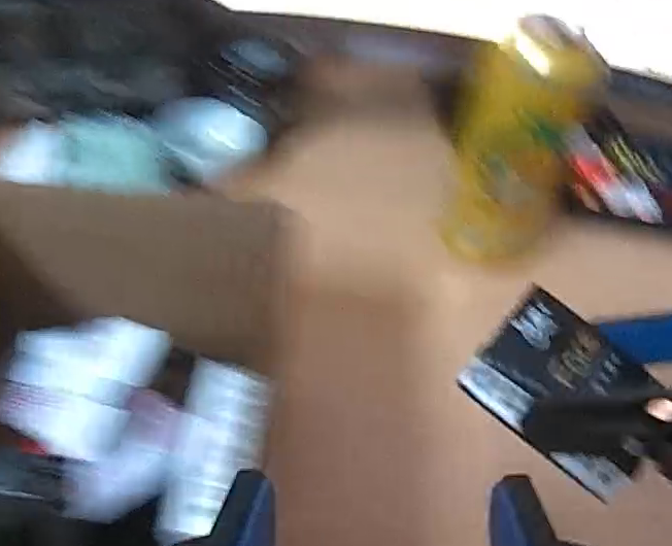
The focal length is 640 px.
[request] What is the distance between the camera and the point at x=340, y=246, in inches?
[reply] 15.4
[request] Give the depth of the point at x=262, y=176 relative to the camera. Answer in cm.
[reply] 43.5
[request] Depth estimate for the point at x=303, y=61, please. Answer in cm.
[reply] 44.2
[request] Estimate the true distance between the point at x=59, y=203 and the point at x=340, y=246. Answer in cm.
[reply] 19.1
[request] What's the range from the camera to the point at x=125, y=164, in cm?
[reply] 37.4
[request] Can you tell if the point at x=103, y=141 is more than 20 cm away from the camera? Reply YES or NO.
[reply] YES
